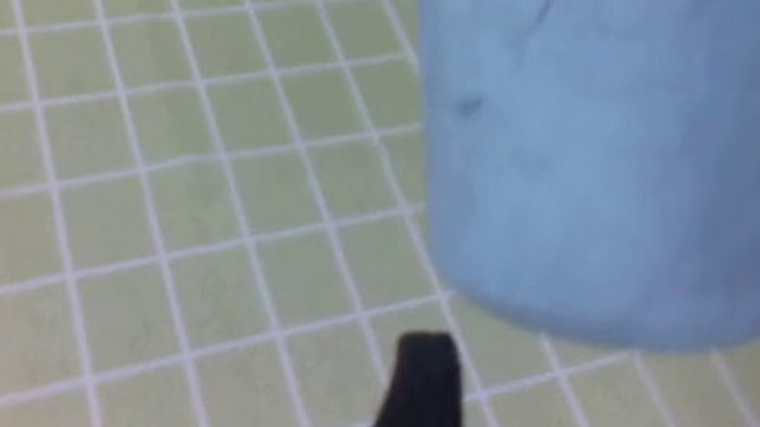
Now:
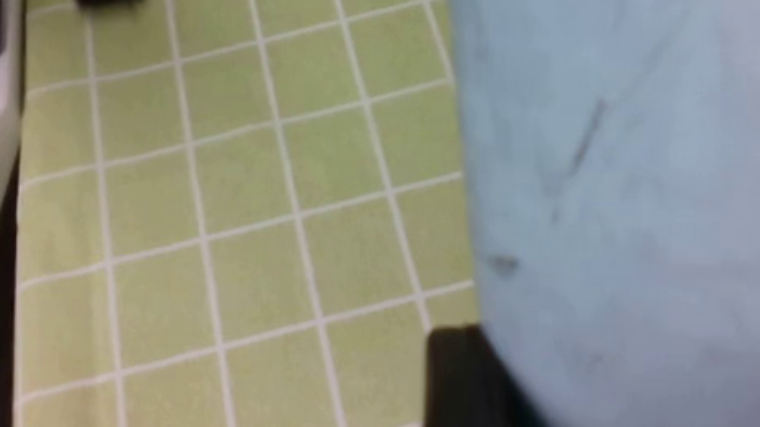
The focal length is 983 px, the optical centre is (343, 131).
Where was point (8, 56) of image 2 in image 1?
out of view
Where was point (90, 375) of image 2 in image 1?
out of view
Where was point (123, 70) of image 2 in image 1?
out of view
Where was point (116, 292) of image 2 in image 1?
out of view
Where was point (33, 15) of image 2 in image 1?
out of view
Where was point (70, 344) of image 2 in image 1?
out of view
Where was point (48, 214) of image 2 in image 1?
out of view
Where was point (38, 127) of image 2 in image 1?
out of view
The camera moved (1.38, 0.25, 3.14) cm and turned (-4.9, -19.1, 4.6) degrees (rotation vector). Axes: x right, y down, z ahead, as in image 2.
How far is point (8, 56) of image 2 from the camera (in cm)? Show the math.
Same point in image 1: out of view, so can't triangulate
Depth ≈ 47.4 cm
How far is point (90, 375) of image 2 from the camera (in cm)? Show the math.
Same point in image 1: out of view, so can't triangulate
Depth ≈ 37.7 cm
